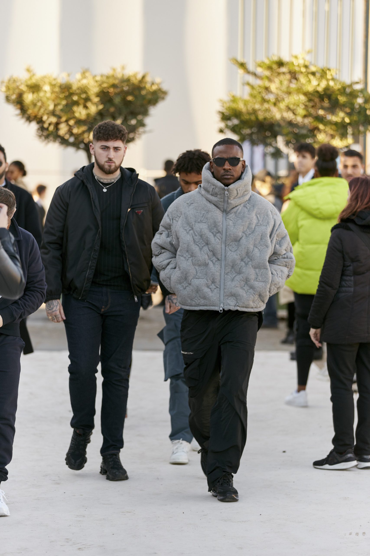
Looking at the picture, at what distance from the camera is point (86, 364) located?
9.70 m

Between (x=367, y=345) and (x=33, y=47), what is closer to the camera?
(x=367, y=345)

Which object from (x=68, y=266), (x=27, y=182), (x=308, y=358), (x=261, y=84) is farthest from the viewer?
(x=27, y=182)

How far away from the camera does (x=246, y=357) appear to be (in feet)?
28.8

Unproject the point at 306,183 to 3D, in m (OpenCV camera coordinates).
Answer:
(1.01, -0.79, 13.47)

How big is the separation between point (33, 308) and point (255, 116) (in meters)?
22.5

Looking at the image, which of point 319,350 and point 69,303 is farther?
point 319,350

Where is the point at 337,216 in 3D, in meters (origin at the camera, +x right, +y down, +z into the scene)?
(1.26, -0.51, 13.38)

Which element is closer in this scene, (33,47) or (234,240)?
(234,240)

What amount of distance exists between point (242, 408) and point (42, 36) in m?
33.9

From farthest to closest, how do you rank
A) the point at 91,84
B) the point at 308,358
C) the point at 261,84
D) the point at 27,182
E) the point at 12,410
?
the point at 27,182, the point at 261,84, the point at 91,84, the point at 308,358, the point at 12,410

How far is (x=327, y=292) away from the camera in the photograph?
1016cm

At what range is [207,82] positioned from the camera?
4247 cm

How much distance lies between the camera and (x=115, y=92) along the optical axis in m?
25.0

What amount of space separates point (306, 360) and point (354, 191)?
12.0 ft

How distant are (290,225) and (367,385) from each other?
369 centimetres

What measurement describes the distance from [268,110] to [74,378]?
69.4ft

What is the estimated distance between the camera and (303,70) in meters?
29.5

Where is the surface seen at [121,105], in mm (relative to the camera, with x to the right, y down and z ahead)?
(-983, -2667, 25031)

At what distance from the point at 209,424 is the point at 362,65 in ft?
126

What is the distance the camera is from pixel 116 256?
9789mm

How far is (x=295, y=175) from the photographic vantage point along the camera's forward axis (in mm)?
18578

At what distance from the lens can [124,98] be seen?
25.2 meters
